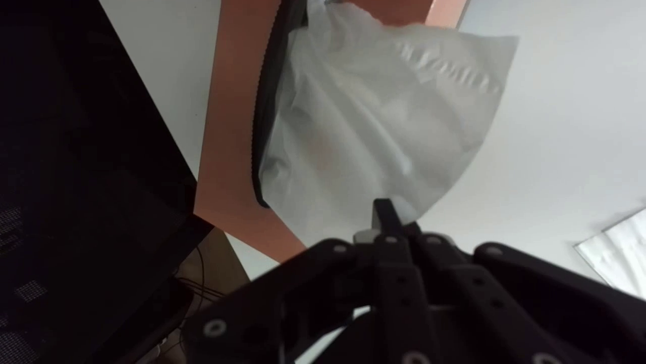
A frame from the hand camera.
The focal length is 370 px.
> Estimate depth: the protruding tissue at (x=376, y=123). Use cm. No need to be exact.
16 centimetres
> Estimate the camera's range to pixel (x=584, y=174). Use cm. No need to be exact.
27 centimetres
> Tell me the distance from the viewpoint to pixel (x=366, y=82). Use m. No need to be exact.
0.16 metres
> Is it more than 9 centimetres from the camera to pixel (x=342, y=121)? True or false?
true
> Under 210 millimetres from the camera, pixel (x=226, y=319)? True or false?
true
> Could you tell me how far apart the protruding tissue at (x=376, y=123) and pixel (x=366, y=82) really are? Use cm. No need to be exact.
2 centimetres
